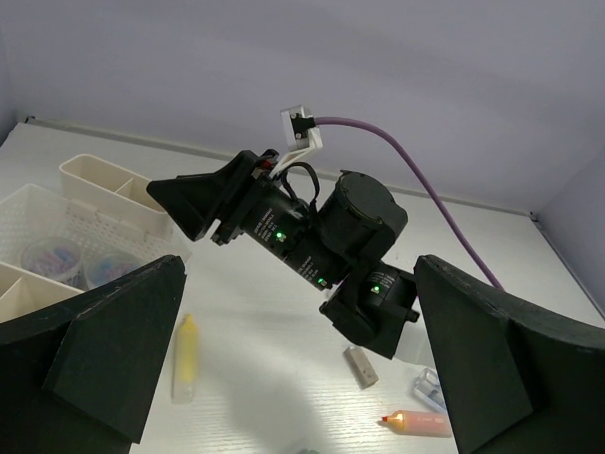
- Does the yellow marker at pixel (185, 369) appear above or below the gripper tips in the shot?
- below
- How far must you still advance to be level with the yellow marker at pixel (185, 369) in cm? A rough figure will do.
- 6 cm
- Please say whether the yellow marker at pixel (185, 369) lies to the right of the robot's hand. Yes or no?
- no
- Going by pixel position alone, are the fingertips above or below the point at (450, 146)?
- below
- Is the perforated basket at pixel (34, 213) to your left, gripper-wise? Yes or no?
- yes
